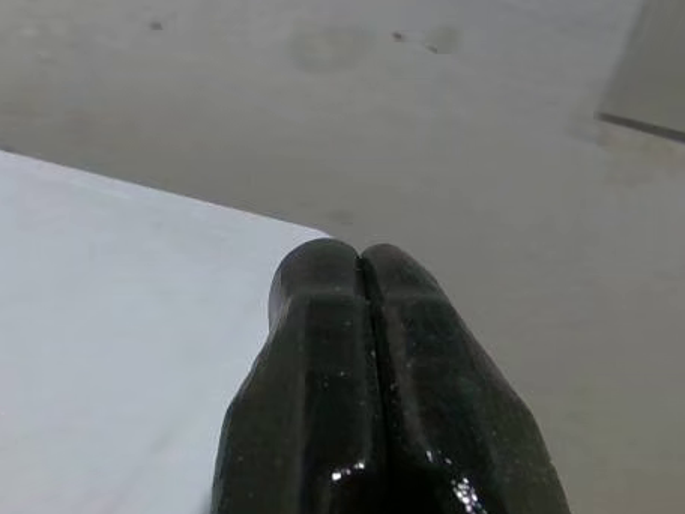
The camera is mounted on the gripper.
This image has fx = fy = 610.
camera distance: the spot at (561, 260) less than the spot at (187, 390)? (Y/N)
N

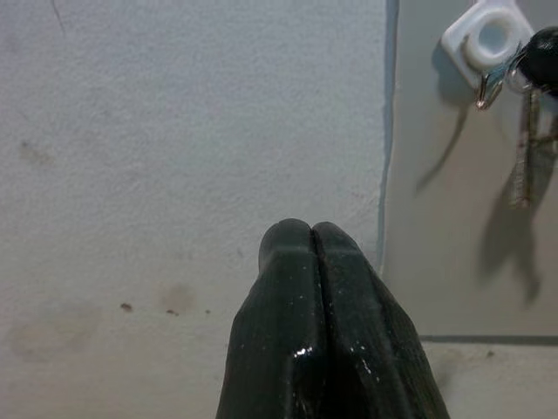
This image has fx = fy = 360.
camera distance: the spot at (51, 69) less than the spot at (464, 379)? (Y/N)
Y

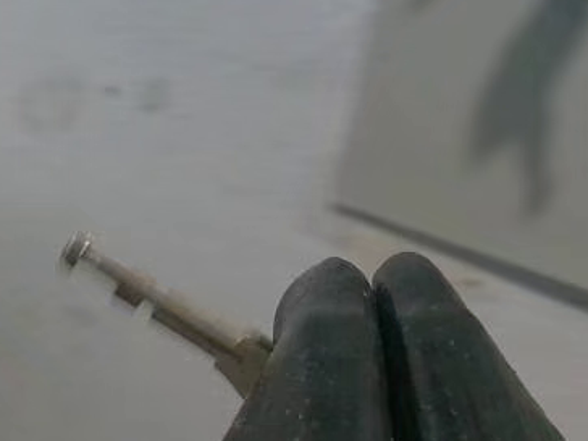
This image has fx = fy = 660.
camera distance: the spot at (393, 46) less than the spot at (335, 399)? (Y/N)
N

